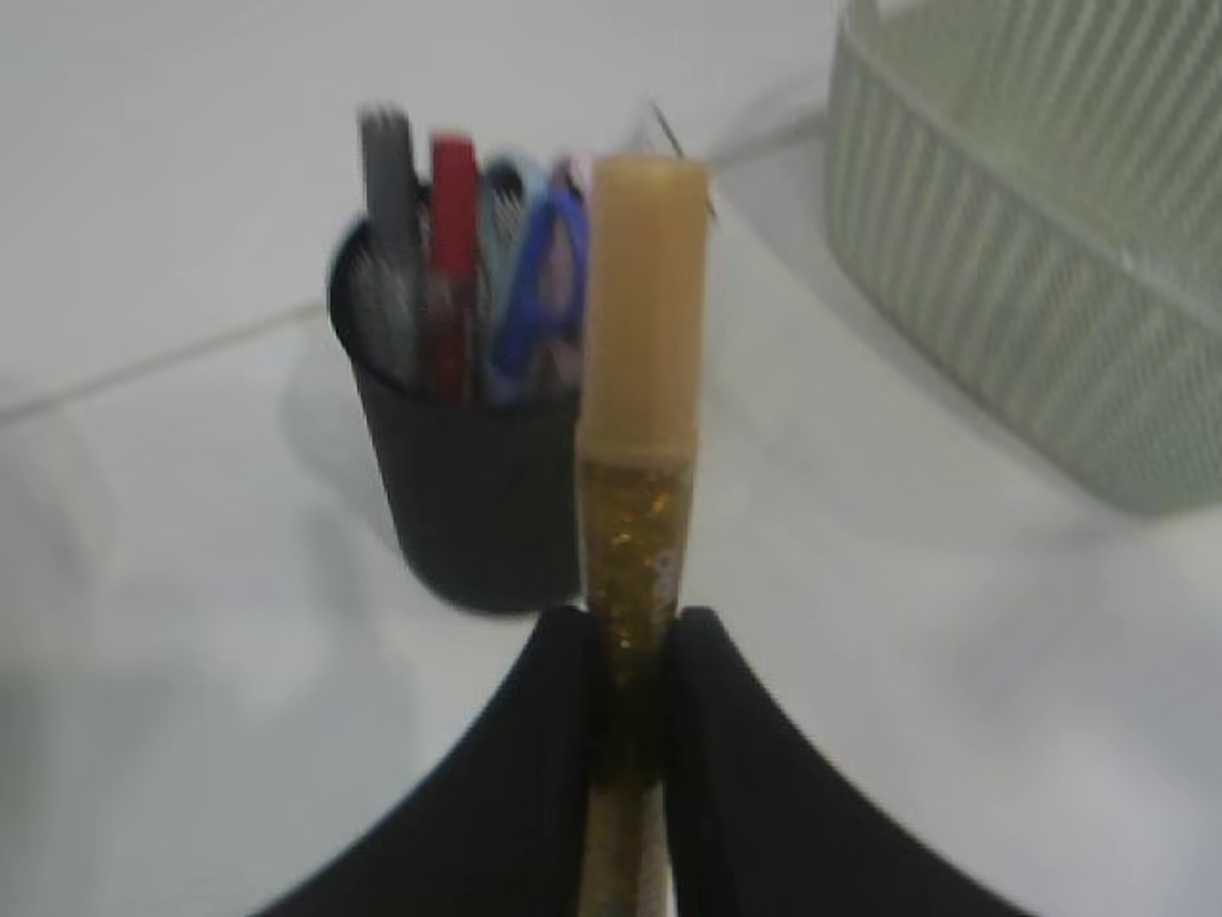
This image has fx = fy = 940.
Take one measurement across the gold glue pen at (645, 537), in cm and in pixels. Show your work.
Real size: about 1.2 cm
Endpoints: (581, 534), (684, 540)
Size in pixels = sqrt((684 - 581)^2 + (540 - 534)^2) = 103 px
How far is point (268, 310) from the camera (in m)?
0.357
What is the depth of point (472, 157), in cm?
22.7
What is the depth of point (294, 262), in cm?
37.2
